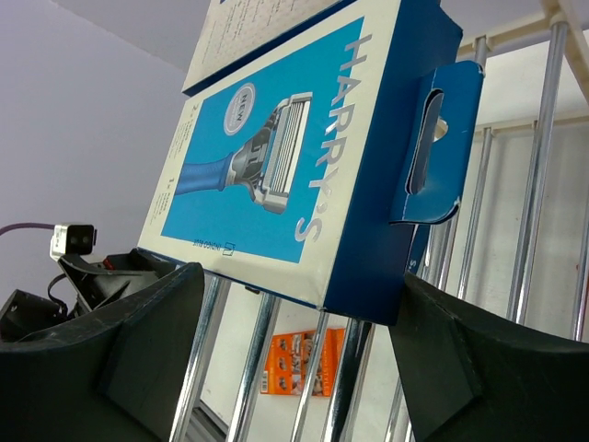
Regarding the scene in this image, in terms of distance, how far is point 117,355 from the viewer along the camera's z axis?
7.6 centimetres

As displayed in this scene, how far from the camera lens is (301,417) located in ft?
1.168

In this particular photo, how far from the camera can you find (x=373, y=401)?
0.500 metres

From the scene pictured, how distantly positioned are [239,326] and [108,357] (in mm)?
744

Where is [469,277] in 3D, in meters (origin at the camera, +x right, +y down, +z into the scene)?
(0.222, 0.072, 0.451)

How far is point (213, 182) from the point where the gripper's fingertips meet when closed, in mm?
76

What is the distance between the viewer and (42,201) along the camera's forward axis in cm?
64.5

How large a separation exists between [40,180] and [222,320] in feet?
1.520

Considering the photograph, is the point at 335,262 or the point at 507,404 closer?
the point at 507,404

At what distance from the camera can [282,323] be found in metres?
0.684

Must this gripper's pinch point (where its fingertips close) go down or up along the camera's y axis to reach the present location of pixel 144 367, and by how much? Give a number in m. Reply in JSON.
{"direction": "down", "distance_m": 0.018}

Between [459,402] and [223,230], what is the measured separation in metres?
0.124

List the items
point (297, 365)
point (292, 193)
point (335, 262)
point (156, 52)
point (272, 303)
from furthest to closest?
point (156, 52) → point (297, 365) → point (272, 303) → point (292, 193) → point (335, 262)

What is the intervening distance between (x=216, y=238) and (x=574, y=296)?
15.07 inches

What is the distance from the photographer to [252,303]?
30.44 inches

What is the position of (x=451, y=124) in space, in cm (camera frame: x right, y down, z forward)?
(5.8, -3.5, 13.2)

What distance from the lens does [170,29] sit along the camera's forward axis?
0.653 meters

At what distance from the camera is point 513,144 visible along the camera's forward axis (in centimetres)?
45.3

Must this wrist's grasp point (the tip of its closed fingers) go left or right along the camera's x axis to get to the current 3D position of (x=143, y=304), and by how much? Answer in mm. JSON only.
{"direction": "left", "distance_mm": 37}

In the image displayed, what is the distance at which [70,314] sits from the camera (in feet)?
1.380

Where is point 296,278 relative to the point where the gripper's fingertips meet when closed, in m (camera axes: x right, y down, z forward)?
(0.004, 0.002, -0.023)

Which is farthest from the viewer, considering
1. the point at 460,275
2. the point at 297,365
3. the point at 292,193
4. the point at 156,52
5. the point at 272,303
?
the point at 156,52

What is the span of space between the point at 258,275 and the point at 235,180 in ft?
0.191

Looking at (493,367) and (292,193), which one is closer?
(493,367)

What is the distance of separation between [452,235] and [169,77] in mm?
702

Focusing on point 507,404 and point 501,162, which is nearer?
point 507,404

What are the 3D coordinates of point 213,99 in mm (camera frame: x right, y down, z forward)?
(-51, -77, 232)
